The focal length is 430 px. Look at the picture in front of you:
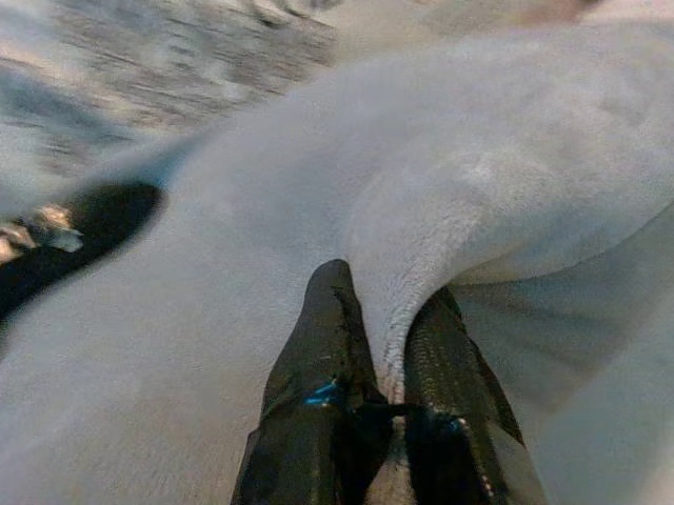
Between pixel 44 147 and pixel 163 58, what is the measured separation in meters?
0.14

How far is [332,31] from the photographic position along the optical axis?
0.55 meters

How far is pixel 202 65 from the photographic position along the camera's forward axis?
45.4cm

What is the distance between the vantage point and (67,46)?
15.14 inches

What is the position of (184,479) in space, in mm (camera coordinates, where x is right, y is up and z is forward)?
(-29, -44, 80)

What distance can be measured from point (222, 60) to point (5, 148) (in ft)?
0.74

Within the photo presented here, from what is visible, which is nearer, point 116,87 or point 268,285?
point 268,285

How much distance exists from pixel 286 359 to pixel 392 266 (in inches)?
0.92

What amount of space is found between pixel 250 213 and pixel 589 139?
0.10m

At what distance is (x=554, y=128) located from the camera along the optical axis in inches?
4.30

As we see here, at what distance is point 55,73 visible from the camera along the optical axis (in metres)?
0.38

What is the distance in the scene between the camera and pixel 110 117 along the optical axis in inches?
15.76

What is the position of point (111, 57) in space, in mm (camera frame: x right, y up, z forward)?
(-216, 182, 404)

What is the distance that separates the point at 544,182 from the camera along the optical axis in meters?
0.09

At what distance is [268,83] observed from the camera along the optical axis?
1.625ft

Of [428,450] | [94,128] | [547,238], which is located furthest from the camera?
[94,128]

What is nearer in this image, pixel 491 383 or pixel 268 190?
pixel 491 383

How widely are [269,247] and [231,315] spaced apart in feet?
0.08

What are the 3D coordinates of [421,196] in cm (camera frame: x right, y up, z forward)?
(1.6, 1.0, 8.2)

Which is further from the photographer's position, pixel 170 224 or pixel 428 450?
pixel 170 224

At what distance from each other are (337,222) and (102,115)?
37.8 cm

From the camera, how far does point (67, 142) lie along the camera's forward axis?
1.250 feet

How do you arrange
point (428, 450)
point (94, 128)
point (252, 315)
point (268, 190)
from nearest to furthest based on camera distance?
point (428, 450) < point (252, 315) < point (268, 190) < point (94, 128)
